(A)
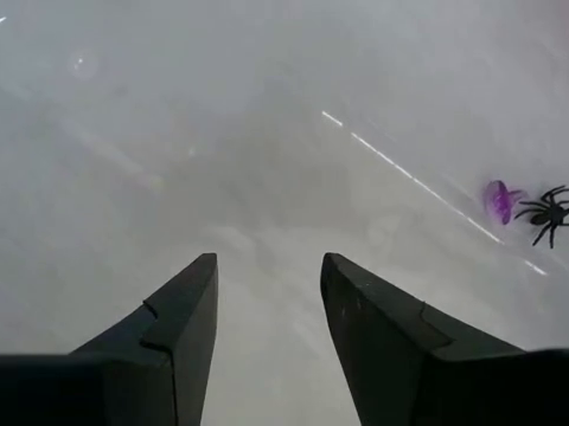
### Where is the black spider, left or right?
Right.

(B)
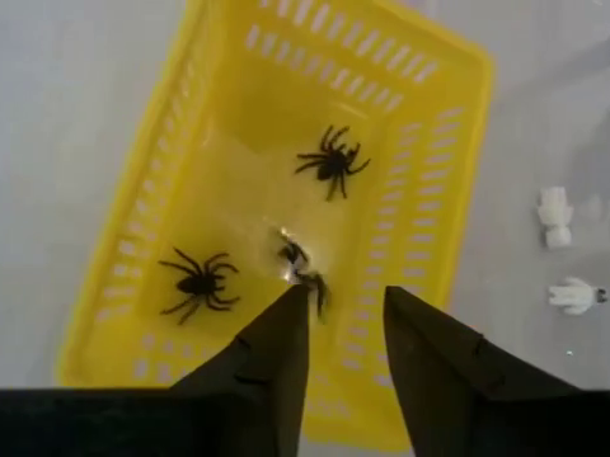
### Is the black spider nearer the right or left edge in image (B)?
Left.

